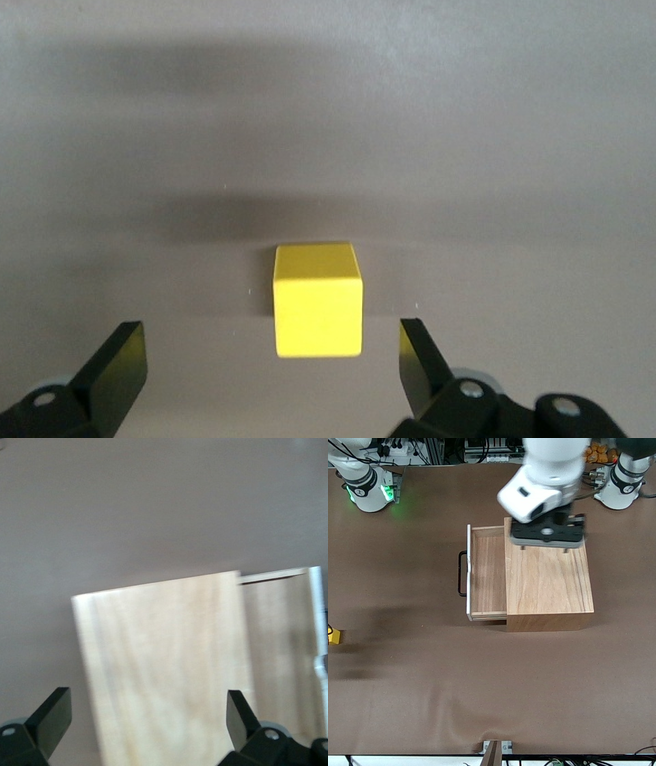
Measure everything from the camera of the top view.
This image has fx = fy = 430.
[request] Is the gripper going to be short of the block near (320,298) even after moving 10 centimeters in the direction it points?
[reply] no
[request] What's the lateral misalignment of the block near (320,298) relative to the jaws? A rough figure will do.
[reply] 2 centimeters to the right or so.
